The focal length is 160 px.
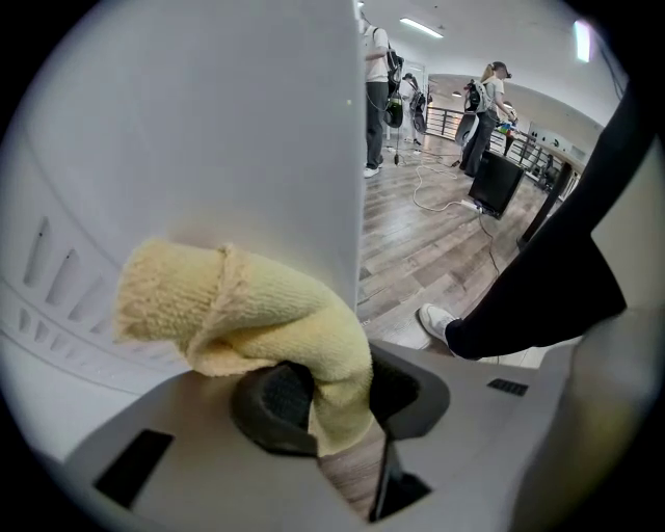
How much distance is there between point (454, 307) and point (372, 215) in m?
0.751

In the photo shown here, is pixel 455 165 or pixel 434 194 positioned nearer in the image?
pixel 434 194

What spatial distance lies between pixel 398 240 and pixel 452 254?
1.111 feet

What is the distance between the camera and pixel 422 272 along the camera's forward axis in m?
0.744

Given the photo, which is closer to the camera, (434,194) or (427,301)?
(427,301)

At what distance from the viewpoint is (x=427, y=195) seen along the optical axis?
1.167 m

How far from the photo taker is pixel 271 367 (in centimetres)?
6.1

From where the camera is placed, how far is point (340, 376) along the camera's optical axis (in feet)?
0.216

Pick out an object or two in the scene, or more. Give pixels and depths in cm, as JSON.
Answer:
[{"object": "folded yellow cloth", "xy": [249, 301], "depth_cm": 5.0}]

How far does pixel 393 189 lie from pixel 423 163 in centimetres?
99.9

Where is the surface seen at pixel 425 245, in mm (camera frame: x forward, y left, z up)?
(844, -550, 104)

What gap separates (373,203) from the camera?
113.9 cm

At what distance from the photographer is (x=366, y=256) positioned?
841 mm

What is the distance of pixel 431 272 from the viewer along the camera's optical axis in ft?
2.419

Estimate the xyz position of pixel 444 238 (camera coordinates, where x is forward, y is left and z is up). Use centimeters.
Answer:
(86.7, -71.0, 15.8)

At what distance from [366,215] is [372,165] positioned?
84.1 cm

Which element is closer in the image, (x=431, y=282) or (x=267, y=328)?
(x=267, y=328)

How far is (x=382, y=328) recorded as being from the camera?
2.004 ft
